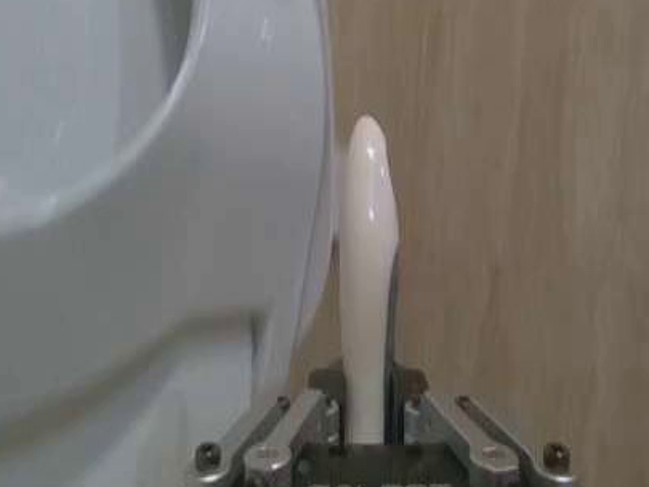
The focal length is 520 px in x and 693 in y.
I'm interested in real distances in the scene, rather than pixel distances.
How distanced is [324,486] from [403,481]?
19 mm

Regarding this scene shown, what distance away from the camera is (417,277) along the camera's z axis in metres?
0.630

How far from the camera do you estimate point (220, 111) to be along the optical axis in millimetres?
278

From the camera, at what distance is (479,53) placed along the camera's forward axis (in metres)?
0.579

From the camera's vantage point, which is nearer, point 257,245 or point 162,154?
point 162,154

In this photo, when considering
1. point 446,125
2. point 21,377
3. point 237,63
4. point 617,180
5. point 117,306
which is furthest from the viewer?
point 446,125

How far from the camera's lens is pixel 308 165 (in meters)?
0.317

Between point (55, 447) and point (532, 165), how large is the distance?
0.465 meters

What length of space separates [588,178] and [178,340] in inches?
16.08

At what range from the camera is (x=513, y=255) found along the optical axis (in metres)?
0.551

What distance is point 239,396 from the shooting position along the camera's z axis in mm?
311

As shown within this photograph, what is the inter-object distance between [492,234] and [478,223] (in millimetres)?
20

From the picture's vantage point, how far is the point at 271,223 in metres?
0.304

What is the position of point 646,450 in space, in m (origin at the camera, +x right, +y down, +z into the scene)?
(0.292, 0.141, 0.464)

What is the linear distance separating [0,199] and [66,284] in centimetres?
6.4

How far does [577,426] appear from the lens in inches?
19.90

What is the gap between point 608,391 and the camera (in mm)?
486

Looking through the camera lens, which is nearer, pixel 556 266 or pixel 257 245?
pixel 257 245

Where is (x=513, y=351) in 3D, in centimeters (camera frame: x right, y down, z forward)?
(20.1, 8.6, 55.1)

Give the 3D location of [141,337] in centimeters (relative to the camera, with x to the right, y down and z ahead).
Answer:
(-9.1, 3.5, 26.6)

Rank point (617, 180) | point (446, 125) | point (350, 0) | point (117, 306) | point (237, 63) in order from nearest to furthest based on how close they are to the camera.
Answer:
point (117, 306) → point (237, 63) → point (617, 180) → point (446, 125) → point (350, 0)

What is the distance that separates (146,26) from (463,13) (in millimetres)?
415

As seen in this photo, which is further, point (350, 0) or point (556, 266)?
point (350, 0)
